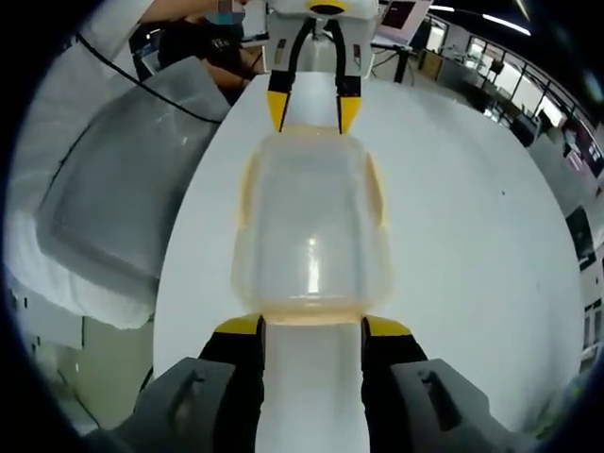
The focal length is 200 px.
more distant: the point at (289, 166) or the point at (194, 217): The point at (289, 166)
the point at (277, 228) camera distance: 21.3 cm
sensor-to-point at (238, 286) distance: 18.5 cm
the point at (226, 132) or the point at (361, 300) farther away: The point at (226, 132)
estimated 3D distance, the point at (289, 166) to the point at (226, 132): 16.4 cm
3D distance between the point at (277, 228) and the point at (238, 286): 7.4 cm
